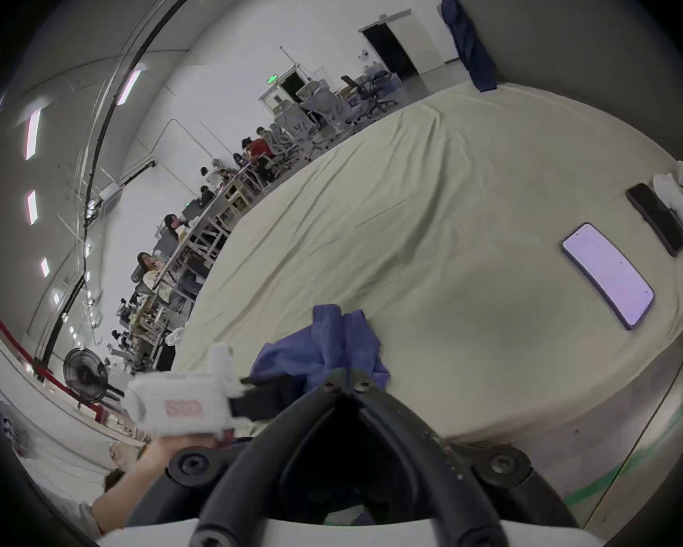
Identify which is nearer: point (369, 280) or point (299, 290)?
point (369, 280)

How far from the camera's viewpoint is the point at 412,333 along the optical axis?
0.995ft

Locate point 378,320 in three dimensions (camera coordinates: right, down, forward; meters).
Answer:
(0.060, 0.075, 0.352)

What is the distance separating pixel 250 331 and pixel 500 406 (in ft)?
1.89

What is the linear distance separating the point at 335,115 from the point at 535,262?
3.12 meters

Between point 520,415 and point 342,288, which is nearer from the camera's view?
point 520,415

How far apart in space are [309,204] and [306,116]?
3509 millimetres

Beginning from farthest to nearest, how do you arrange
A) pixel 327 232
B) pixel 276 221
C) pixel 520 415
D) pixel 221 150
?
pixel 221 150, pixel 276 221, pixel 327 232, pixel 520 415

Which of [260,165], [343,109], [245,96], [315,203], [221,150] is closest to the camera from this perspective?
[315,203]

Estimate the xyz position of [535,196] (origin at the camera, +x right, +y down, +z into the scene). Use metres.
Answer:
(0.338, -0.136, 0.278)

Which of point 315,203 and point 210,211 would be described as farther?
point 210,211

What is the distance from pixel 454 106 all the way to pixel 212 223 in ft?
6.70

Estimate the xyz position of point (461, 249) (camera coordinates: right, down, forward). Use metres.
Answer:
(0.193, -0.038, 0.327)

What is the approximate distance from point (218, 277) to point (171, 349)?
119.6 cm

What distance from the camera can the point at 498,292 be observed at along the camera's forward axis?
253 mm

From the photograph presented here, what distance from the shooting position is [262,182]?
4832 millimetres

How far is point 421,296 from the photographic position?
1.078ft

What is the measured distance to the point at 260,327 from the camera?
0.55 m

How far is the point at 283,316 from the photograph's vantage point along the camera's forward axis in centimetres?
51.5

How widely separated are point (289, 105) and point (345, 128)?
1.29 m

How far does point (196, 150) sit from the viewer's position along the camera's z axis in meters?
6.22

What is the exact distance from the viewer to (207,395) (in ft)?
0.55

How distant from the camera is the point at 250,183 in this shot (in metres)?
5.01
